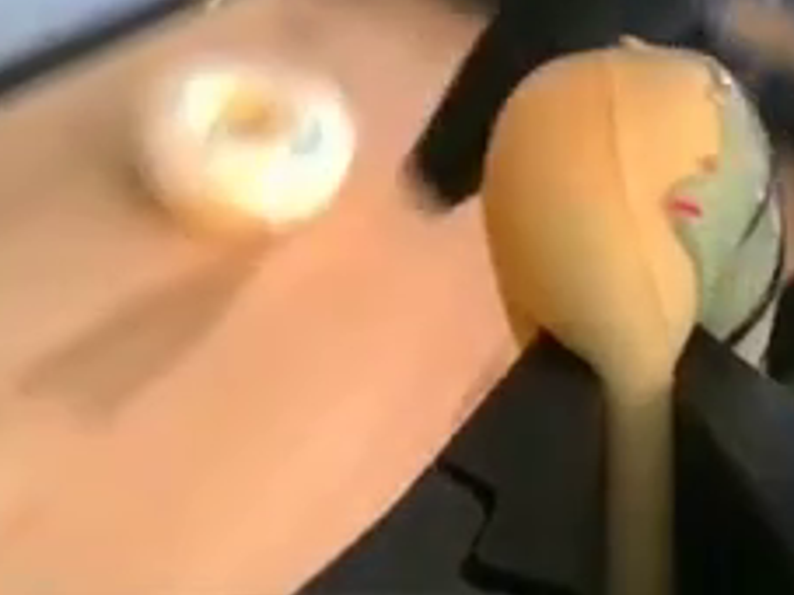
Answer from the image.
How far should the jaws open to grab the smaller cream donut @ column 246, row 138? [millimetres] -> roughly 76 millimetres
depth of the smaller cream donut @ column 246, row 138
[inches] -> roughly 15.8 inches
